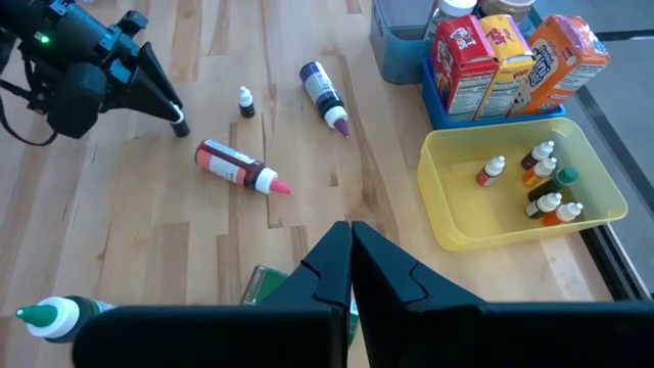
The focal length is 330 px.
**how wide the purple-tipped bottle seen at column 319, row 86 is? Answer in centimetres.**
That'd be about 3.3 cm.

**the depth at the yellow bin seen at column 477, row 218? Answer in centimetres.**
Maybe 38.7 cm.

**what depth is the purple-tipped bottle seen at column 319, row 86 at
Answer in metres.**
The purple-tipped bottle seen at column 319, row 86 sits about 0.432 m away.

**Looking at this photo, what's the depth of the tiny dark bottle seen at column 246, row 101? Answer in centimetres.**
Close to 41.9 cm.

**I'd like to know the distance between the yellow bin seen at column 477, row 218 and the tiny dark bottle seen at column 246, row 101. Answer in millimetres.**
Estimated: 314 mm.

